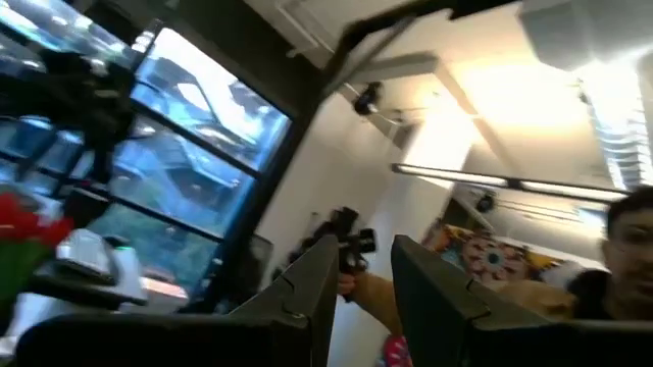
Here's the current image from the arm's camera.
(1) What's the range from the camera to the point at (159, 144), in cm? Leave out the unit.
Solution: 318.8
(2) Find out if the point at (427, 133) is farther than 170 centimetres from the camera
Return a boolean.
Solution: True
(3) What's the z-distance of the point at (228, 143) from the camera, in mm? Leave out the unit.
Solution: 3511
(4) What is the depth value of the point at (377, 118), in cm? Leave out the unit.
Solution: 381.6
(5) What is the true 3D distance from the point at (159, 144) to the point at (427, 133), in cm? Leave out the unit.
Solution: 266.5
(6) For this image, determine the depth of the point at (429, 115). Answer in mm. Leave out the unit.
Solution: 3426
